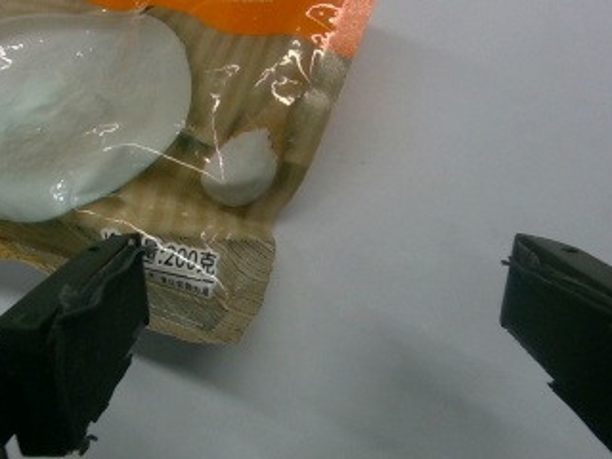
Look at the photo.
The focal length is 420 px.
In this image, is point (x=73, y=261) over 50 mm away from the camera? yes
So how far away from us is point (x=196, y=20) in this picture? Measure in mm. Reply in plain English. Its depth is about 147 mm.
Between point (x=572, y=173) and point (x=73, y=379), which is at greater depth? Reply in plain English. Farther: point (x=572, y=173)
